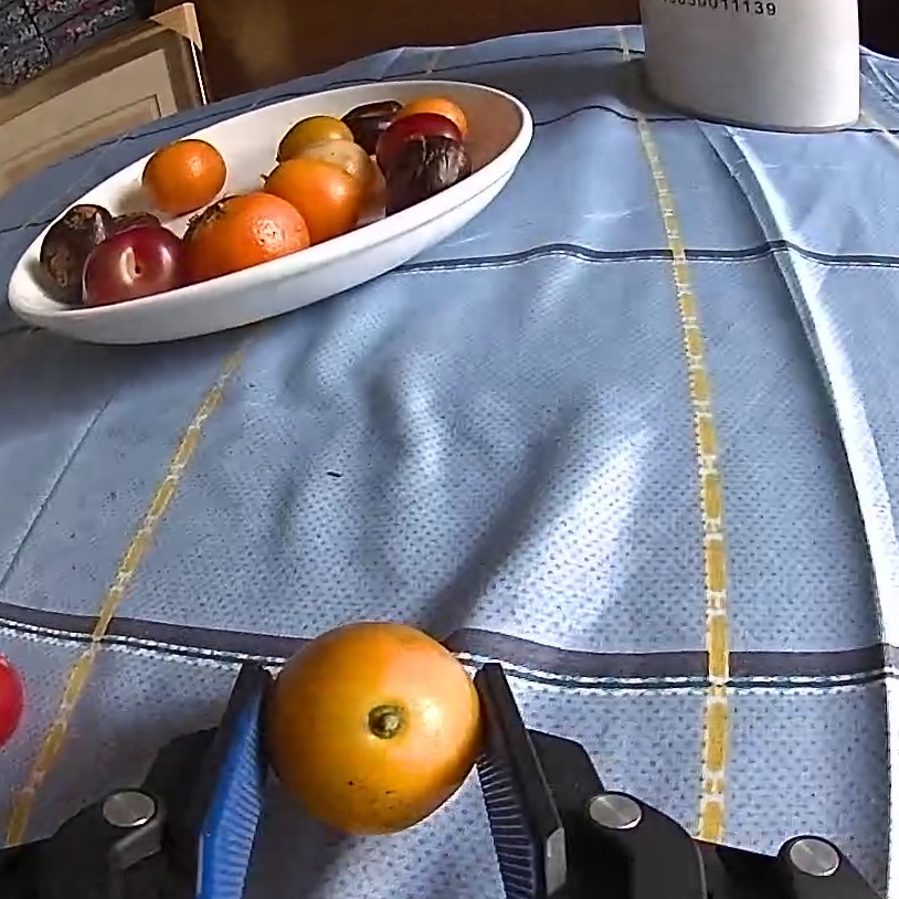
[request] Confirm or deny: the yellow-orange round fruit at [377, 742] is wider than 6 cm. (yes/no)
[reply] no
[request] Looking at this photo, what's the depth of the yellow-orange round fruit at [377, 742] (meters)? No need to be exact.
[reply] 0.10 m
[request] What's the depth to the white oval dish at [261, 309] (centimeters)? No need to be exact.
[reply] 22 cm
